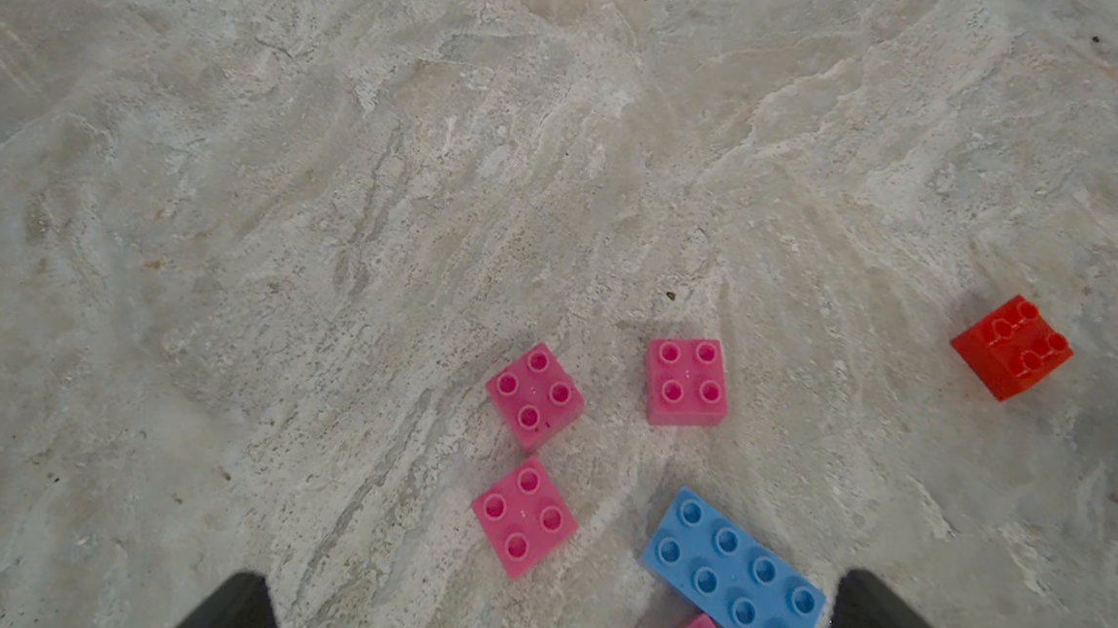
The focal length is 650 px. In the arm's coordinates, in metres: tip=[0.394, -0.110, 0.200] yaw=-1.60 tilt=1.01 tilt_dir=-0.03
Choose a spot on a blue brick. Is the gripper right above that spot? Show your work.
Blue brick: pixel (746, 588)
Where the gripper would land: (553, 626)
Gap right in the picture ≈ 0.073 m
Gap up in the picture ≈ 0.011 m
Picture right, in the arm's axes = (cos(yaw), sin(yaw)) = (cos(-1.60), sin(-1.60)) = (-0.029, -1.000)
Picture up, in the arm's axes = (-sin(yaw), cos(yaw)) = (1.000, -0.029)
Move = gap right × picture right + gap up × picture up = 0.073 × (-0.029, -1.000) + 0.011 × (1.000, -0.029) = (0.009, -0.073) m
Goal = tip + move = (0.394, -0.110) + (0.009, -0.073) = (0.403, -0.183) m
Distance to move = √(0.009² + (-0.073)²) = 0.074 m
Lined up (within 0.02 m)? 0.074 ≥ 0.02, so no
